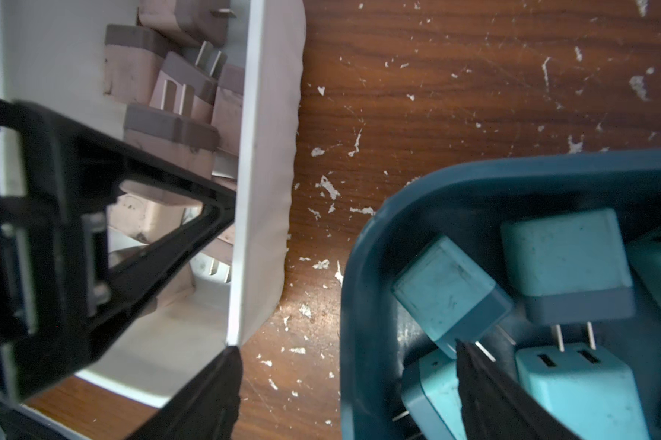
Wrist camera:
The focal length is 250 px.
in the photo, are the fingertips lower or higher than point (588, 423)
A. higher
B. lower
A
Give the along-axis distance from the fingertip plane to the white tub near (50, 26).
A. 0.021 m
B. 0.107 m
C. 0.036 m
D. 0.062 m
B
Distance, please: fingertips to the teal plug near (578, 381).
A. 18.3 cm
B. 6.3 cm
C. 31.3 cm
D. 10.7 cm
D
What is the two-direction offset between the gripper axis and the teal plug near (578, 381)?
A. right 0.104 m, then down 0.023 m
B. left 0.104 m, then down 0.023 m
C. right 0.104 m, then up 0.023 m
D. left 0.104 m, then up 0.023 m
A
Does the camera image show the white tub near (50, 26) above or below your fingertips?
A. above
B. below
A
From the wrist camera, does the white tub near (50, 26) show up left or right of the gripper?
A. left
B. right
A
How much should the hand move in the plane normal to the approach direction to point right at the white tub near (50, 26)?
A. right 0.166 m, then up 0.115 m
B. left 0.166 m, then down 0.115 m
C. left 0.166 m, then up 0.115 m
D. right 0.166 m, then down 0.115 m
C
